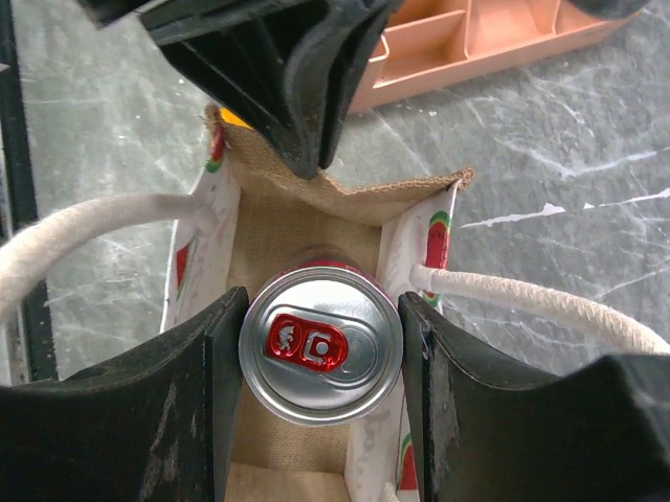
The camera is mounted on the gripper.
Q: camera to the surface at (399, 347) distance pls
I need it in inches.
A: The surface at (399, 347) sits about 5.1 inches away.
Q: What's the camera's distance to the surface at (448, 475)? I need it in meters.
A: 0.083 meters, roughly.
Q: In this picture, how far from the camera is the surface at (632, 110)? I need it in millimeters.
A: Maybe 383 millimeters.
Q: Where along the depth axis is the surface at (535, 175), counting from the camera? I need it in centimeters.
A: The depth is 36.5 centimeters.
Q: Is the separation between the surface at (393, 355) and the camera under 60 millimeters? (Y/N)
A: N.
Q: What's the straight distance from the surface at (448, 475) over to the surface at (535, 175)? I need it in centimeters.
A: It's about 33.9 centimeters.
